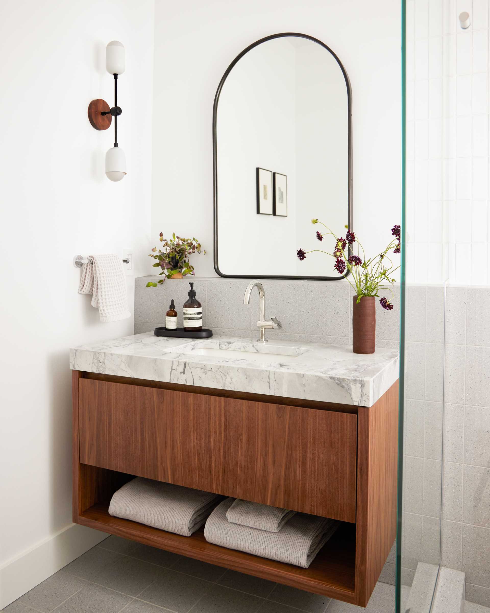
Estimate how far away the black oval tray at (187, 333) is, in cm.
197.0
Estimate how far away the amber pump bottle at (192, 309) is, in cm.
199.4
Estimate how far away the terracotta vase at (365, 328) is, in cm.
162.1
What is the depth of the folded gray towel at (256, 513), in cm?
150.8
